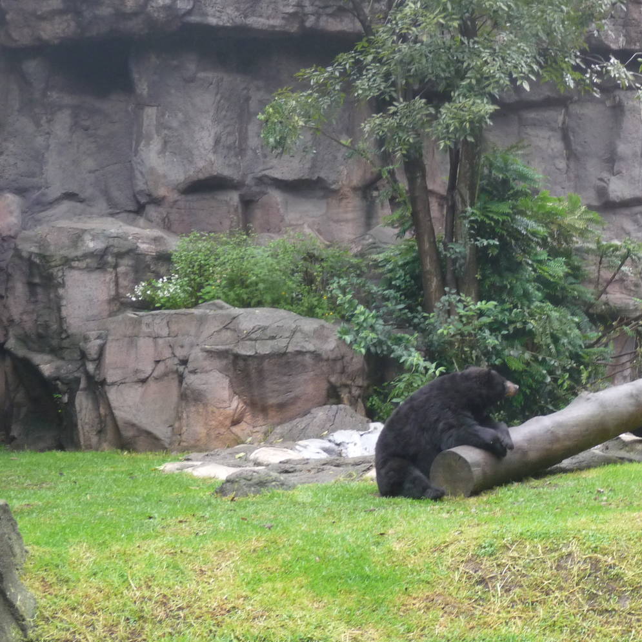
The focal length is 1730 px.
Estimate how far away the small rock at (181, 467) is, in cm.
1530.0
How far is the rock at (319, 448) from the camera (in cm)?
1550.0
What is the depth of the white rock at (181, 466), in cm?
1530.0
